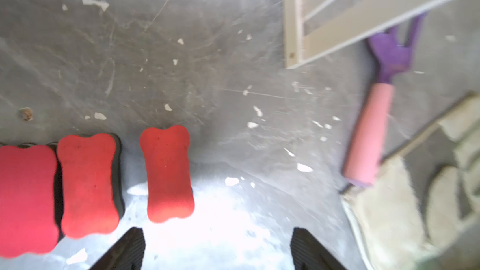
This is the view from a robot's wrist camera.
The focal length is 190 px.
<question>How far do the fingertips need to slide left or right to match up with the pink handle?</question>
<answer>right by 6 in</answer>
<question>what's the forward distance to the pink handle from the fingertips along the tool axis</question>
<answer>4 in</answer>
<question>What is the Euclidean distance from the gripper fingertips to the outermost red eraser at (164,145)?</question>
<answer>3 in</answer>
